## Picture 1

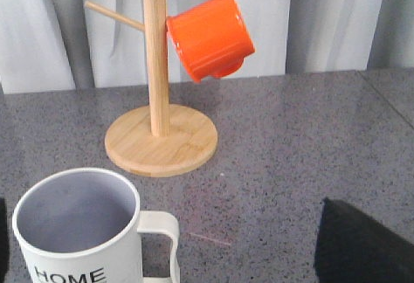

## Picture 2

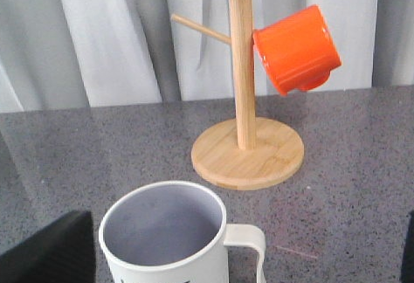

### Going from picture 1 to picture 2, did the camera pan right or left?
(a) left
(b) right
a

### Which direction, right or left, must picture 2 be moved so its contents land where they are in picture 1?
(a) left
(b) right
a

